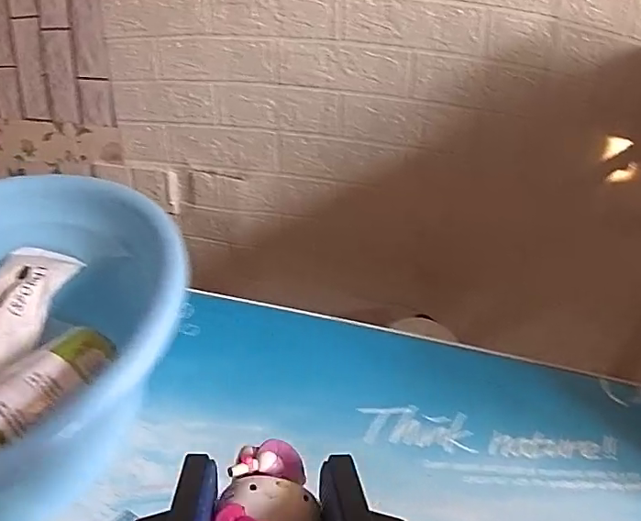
depth to the spot at 453,70 - 74 cm.
depth of the spot at 508,287 - 91 cm.
the spot at 580,259 / the spot at 464,119 distance - 29 cm.
farther from viewpoint the spot at 444,417 vs the spot at 465,494 - The spot at 444,417.
